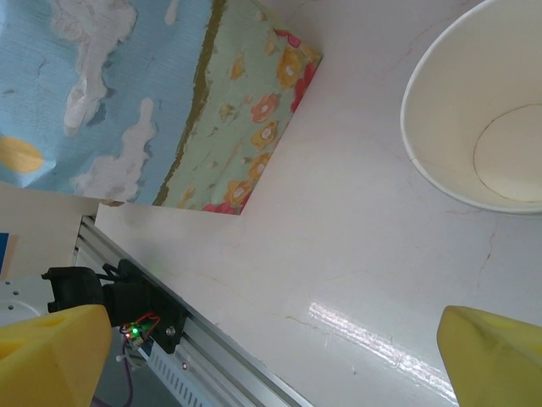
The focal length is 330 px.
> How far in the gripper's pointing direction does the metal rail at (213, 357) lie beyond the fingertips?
0.219 meters.
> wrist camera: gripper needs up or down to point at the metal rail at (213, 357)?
Down.
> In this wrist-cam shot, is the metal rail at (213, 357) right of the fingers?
No.
